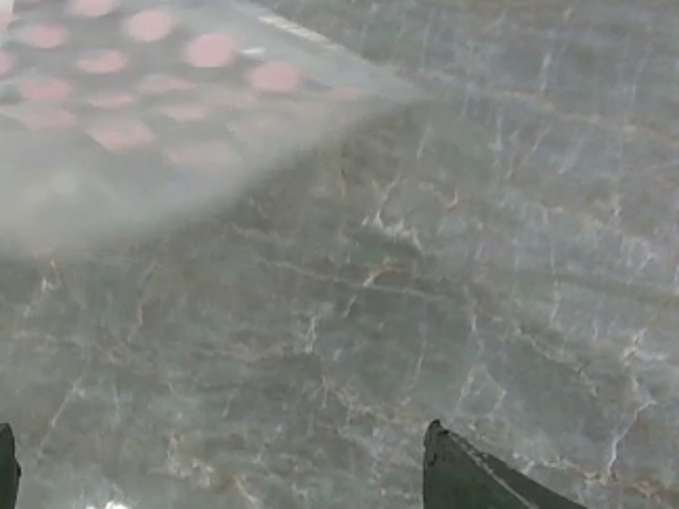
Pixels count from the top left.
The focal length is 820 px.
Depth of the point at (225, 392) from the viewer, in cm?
39.5 centimetres.

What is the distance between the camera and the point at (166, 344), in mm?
406 millimetres.

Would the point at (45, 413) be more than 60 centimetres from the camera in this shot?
No.

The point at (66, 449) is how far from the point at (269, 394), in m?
0.106 metres.

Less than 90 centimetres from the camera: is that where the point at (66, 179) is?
Yes.

